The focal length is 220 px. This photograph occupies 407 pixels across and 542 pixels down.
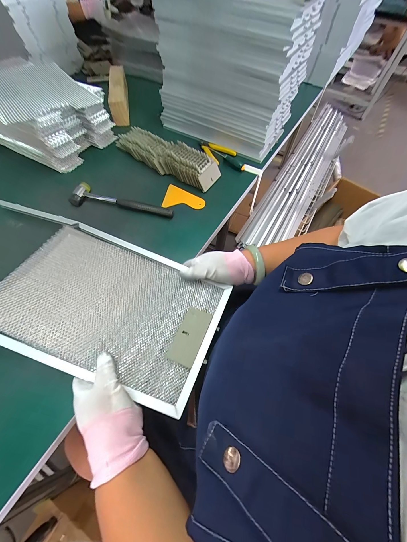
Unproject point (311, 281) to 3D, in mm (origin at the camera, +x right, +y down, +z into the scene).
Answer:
(110, 11, 226)

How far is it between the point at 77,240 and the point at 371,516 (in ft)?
1.559

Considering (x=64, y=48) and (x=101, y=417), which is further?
(x=64, y=48)

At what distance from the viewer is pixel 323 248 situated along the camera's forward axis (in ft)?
0.804

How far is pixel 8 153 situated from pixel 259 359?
0.829 meters

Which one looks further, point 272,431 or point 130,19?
point 130,19

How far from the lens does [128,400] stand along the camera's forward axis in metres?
0.263

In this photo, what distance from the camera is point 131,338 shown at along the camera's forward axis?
0.331 meters

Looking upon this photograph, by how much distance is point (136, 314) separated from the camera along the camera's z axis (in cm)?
35.6

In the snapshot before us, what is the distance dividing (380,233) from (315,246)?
0.061 m

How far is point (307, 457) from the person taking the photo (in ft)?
0.446

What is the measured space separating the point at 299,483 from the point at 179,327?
0.236 metres

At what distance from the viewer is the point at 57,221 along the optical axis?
453 mm

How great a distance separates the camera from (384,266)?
184mm

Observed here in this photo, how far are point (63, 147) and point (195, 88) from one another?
15.04 inches

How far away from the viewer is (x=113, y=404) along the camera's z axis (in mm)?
248

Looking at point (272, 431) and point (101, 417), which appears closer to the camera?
point (272, 431)

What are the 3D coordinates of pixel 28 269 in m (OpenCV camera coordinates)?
(-0.291, -0.002, 0.368)

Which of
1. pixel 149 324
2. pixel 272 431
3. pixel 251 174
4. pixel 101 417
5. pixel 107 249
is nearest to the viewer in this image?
pixel 272 431

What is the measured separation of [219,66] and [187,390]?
0.718m

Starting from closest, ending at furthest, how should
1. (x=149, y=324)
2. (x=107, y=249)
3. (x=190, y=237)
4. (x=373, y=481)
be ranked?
(x=373, y=481) < (x=149, y=324) < (x=107, y=249) < (x=190, y=237)

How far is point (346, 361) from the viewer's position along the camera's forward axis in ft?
0.495

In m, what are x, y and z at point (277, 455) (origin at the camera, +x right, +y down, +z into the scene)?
(0.048, 0.120, 0.144)
